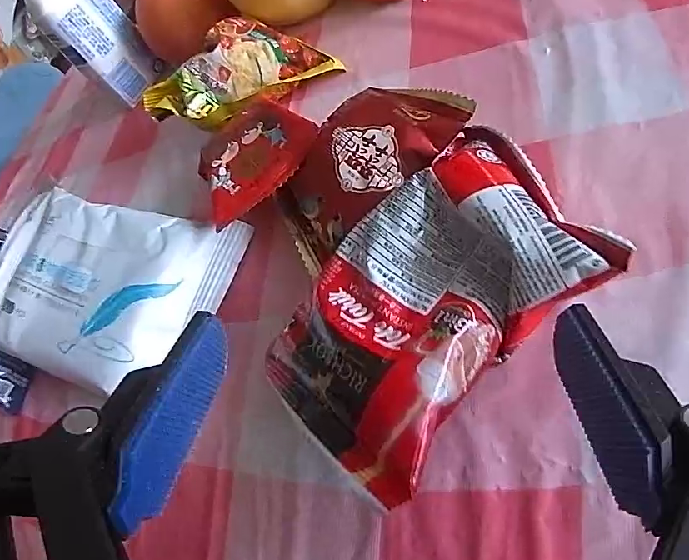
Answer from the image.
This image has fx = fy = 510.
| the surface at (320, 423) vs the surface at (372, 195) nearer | the surface at (320, 423) |
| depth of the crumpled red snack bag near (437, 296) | 5 inches |
